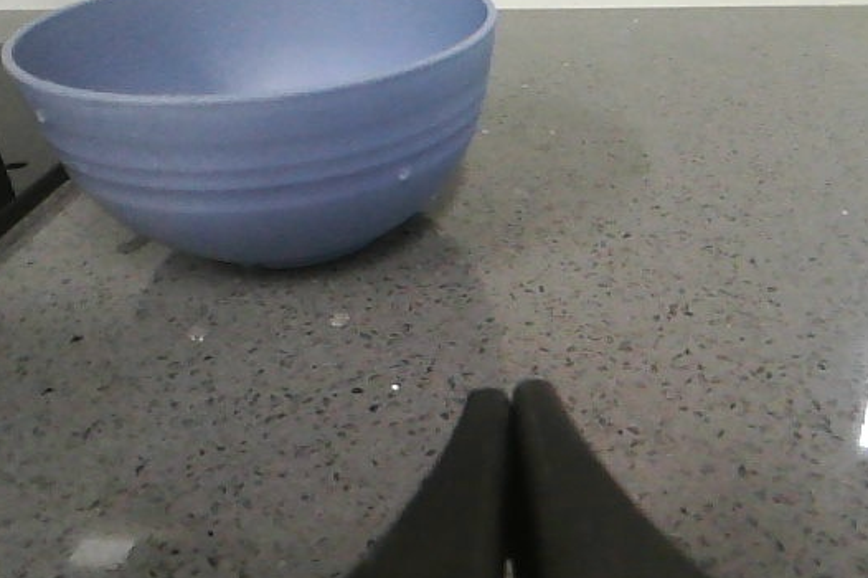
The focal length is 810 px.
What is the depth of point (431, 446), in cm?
19.8
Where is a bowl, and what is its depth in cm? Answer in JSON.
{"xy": [253, 113], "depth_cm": 19.9}
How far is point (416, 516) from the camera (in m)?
0.080
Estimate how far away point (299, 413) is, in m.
0.208
